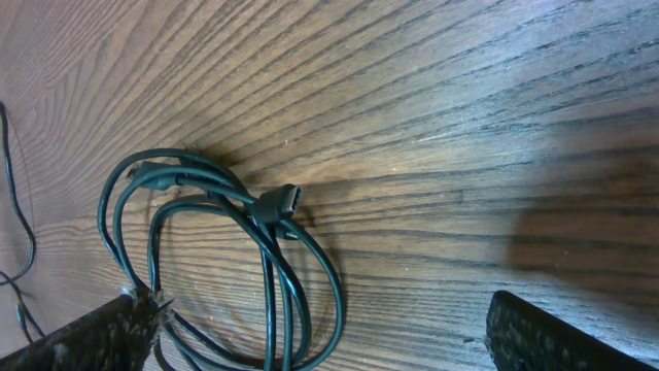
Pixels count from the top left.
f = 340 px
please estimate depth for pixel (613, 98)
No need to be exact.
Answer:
3 inches.
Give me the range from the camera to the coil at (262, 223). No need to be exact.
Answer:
6 inches.
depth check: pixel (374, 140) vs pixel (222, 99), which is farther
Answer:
Pixel (222, 99).
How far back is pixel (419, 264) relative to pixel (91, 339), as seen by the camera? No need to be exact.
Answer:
2 inches.
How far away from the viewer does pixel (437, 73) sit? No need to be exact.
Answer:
4 inches.
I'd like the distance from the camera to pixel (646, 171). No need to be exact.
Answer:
3 inches.
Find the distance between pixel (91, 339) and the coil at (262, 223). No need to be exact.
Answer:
3 inches.
